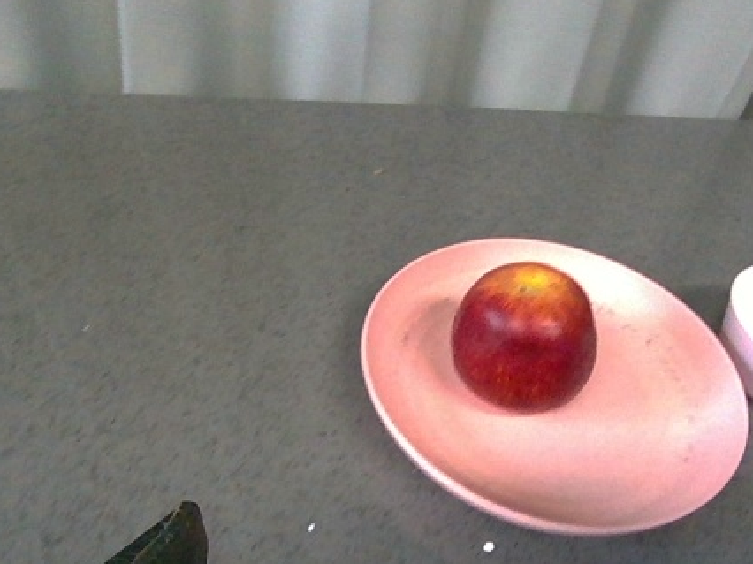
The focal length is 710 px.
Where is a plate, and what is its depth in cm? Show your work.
Location: (649, 441)
Opposite edges: (375, 299), (731, 477)
Size in pixels = √((731 − 375)² + (477 − 299)²) = 398 px
Real size ≈ 21.6 cm
Depth = focal length × real size / size in pixels = 710 × 21.6 / 398 = 38.5 cm
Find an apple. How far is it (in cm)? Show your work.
Location: (522, 331)
Opposite edges: (524, 262), (524, 411)
Size in pixels = 411 − 262 = 149 px
Real size ≈ 7.9 cm
Depth = focal length × real size / size in pixels = 710 × 7.9 / 149 = 37.6 cm
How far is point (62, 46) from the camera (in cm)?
58.6
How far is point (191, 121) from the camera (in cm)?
58.3
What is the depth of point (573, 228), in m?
0.54
